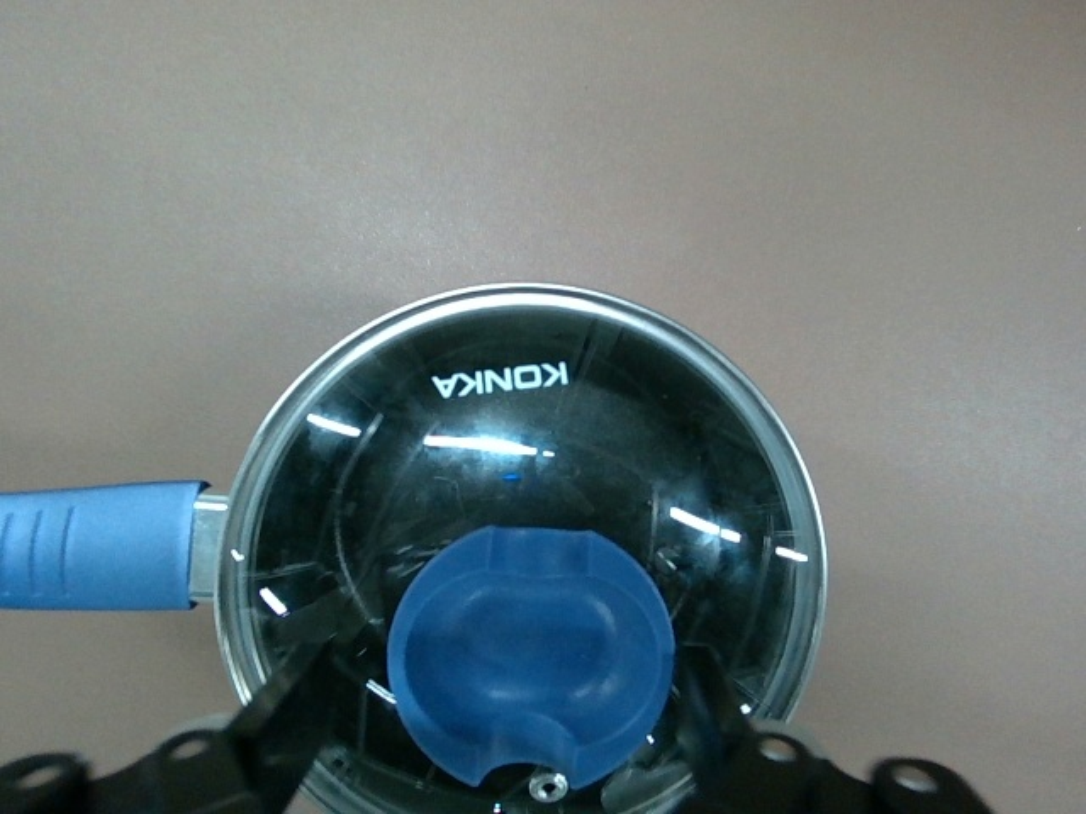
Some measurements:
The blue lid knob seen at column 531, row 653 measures 0.059 metres across.
